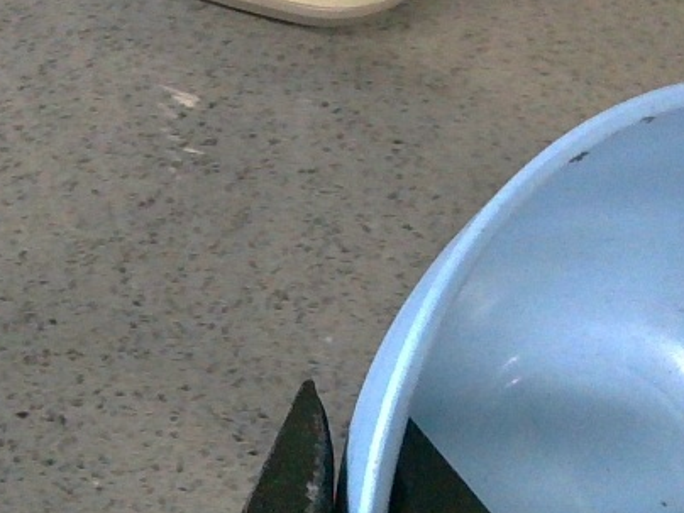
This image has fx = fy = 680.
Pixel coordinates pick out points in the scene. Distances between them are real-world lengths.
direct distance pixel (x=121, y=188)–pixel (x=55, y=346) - 5 cm.
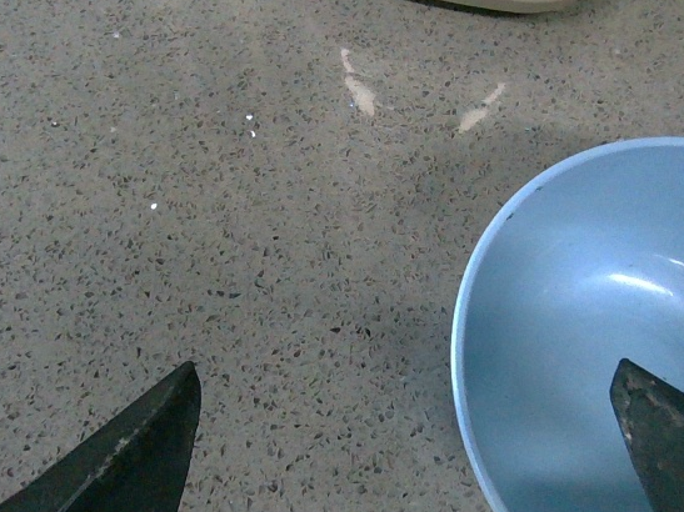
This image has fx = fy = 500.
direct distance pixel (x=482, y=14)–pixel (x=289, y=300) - 16 cm.
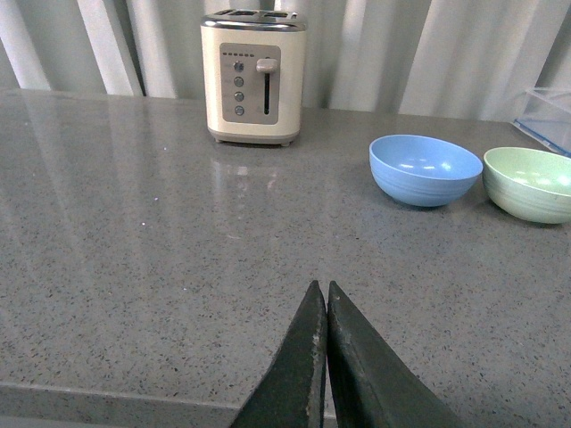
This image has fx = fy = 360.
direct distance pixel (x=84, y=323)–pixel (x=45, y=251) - 11 cm.
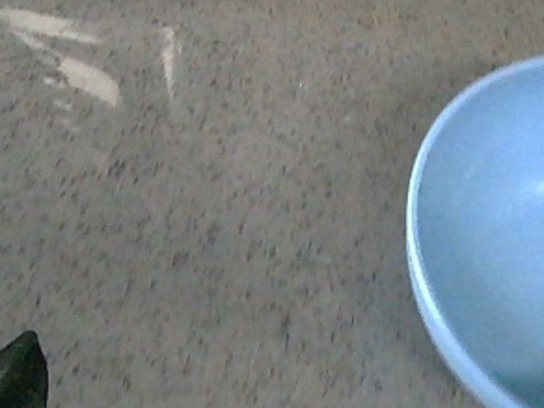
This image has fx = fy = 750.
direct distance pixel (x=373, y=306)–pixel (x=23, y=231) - 13 cm.
